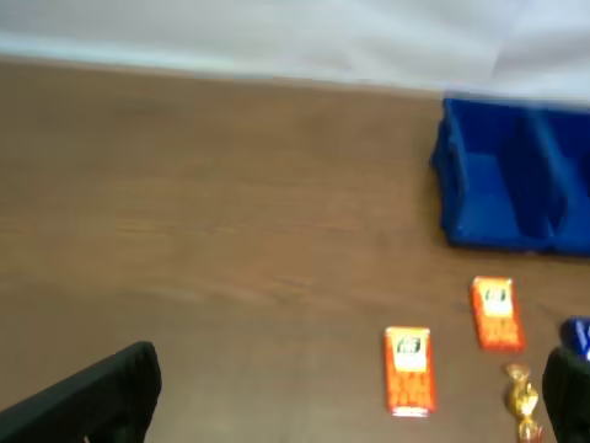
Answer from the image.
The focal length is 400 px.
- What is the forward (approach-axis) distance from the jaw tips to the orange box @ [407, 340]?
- About 7.3in.
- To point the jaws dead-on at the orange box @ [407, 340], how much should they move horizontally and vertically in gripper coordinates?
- The alignment correction needed for the orange box @ [407, 340] in the end effector's frame is 1.6in to the right and 6.3in down.
